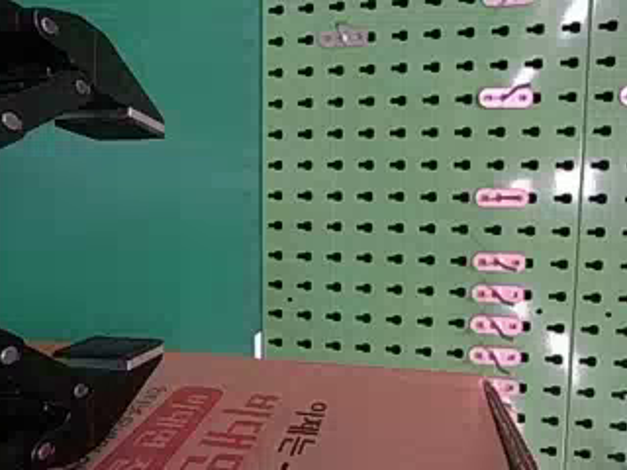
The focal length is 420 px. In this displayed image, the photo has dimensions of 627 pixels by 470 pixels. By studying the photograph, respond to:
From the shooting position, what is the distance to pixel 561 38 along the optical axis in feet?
1.99

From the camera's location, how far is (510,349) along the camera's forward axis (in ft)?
2.19

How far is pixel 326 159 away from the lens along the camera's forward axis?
70.9cm

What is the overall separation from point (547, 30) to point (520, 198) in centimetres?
25.6

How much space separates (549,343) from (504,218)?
0.708ft

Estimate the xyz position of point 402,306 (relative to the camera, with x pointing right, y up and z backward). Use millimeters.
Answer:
(151, -120, -701)

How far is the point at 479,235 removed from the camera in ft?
2.17

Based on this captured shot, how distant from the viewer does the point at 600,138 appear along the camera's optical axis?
606 millimetres

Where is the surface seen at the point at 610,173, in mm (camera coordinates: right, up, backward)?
(450, 94, -607)

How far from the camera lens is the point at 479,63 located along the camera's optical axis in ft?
2.10

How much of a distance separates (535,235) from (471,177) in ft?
0.45

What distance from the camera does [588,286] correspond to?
629 mm

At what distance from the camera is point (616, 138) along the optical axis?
0.60 metres

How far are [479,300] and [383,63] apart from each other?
415 mm

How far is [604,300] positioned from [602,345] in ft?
0.24

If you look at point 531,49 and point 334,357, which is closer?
point 531,49

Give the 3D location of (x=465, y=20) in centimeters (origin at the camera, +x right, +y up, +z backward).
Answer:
(23.6, 33.3, -63.9)

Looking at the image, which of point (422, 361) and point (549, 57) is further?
point (422, 361)

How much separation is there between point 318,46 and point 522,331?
0.57 m

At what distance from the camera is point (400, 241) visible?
2.270 feet

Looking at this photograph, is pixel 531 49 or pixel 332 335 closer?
pixel 531 49
